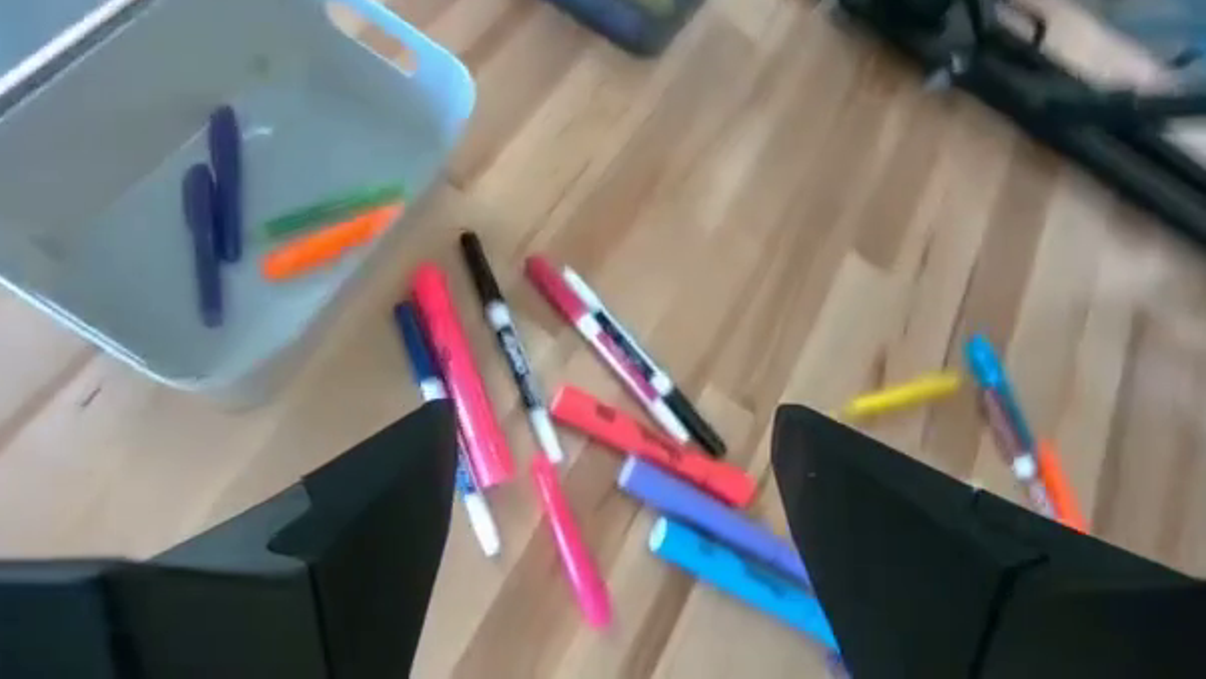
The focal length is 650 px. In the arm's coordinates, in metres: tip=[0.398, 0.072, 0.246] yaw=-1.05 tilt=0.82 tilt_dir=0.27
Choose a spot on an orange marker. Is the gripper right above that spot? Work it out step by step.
Orange marker: pixel (309, 251)
Spot straight below the gripper: (467, 560)
Offset right in the image ≈ -0.094 m
Offset up in the image ≈ 0.146 m
Image right, in the arm's axes = (cos(yaw), sin(yaw)) = (cos(-1.05), sin(-1.05)) = (0.498, -0.867)
Image up, in the arm's axes = (-sin(yaw), cos(yaw)) = (0.867, 0.498)
Move = offset right × image right + offset up × image up = -0.094 × (0.498, -0.867) + 0.146 × (0.867, 0.498) = (0.080, 0.154) m
New position = tip + move = (0.398, 0.072) + (0.080, 0.154) = (0.478, 0.226) m
Length of the move = √(0.080² + 0.154²) = 0.174 m
Lined up (within 0.02 m)? 0.174 ≥ 0.02, so no
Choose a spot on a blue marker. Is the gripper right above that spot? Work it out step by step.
Blue marker: pixel (980, 355)
Spot straight below the gripper: (467, 560)
Offset right in the image ≈ 0.326 m
Offset up in the image ≈ 0.132 m
Image right, in the arm's axes = (cos(yaw), sin(yaw)) = (cos(-1.05), sin(-1.05)) = (0.498, -0.867)
Image up, in the arm's axes = (-sin(yaw), cos(yaw)) = (0.867, 0.498)
Move = offset right × image right + offset up × image up = 0.326 × (0.498, -0.867) + 0.132 × (0.867, 0.498) = (0.277, -0.217) m
New position = tip + move = (0.398, 0.072) + (0.277, -0.217) = (0.675, -0.145) m
Length of the move = √(0.277² + (-0.217)²) = 0.352 m
Lined up (within 0.02 m)? 0.352 ≥ 0.02, so no
